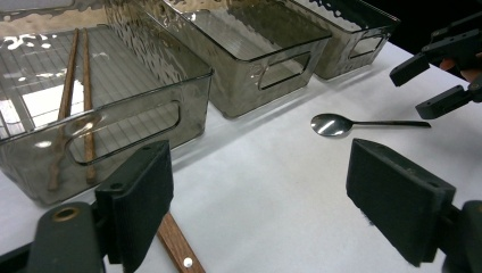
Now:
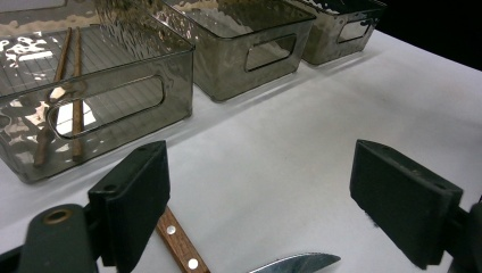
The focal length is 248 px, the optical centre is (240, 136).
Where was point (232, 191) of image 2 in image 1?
[245, 219]
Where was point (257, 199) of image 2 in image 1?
[269, 228]
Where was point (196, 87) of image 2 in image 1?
[207, 100]
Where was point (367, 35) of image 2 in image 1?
[378, 49]
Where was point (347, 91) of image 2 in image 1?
[356, 109]
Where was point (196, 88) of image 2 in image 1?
[207, 101]
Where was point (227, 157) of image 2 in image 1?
[240, 180]
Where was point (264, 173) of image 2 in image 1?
[276, 199]
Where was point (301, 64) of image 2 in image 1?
[312, 77]
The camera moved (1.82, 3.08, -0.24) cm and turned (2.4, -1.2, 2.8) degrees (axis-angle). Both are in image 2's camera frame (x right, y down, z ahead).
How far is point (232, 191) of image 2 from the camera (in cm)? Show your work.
Same point in image 1: (245, 219)
Lens distortion: small
With the camera's turn undone = (245, 219) rotated by (-2.4, 1.2, -2.8) degrees = (255, 230)
Parallax in y = 230 - 191 = 39 px
Pixels from centre = 230 - 136 = 94 px
Depth = (focal length × move down - pixels from centre × move ahead) / parallax = (248 × 3.08 - 94 × (-0.24)) / 39 = (763.84 - (-22.56)) / 39 = 786.4 / 39 = 20.2 cm
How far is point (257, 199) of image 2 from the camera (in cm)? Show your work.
Same point in image 1: (269, 228)
Lens distortion: small
With the camera's turn undone = (269, 228) rotated by (-2.4, 1.2, -2.8) degrees = (280, 239)
Parallax in y = 239 - 199 = 40 px
Pixels from centre = 239 - 136 = 103 px
Depth = (focal length × move down - pixels from centre × move ahead) / parallax = (248 × 3.08 - 103 × (-0.24)) / 40 = (763.84 - (-24.72)) / 40 = 788.56 / 40 = 19.7 cm
